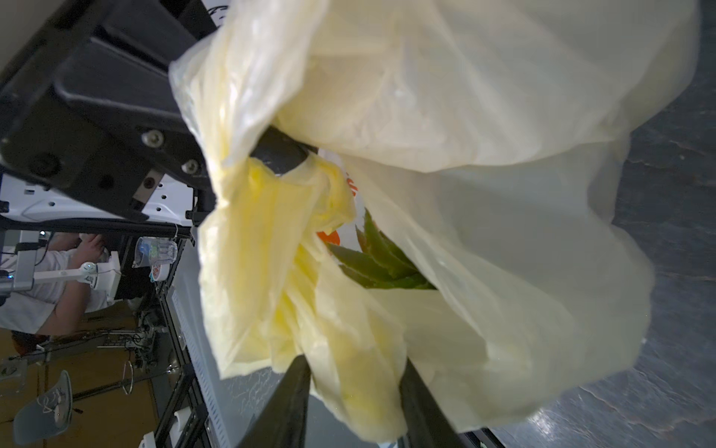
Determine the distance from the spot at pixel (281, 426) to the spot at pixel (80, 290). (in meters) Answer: 1.477
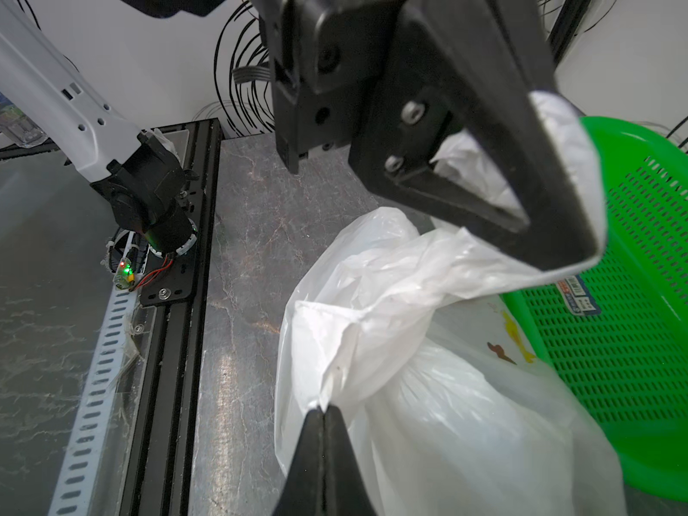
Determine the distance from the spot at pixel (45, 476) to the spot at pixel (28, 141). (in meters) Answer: 0.646
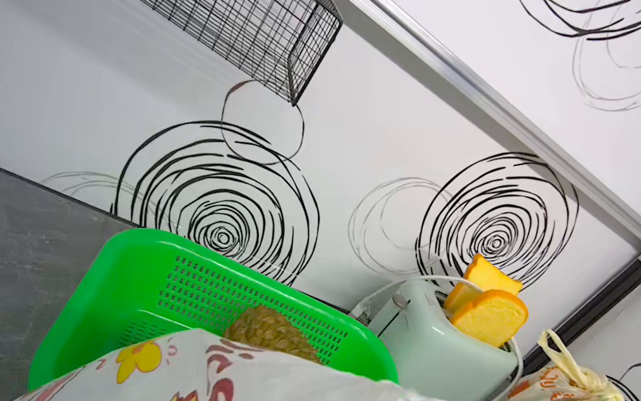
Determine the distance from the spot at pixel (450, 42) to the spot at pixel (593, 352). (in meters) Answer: 0.697
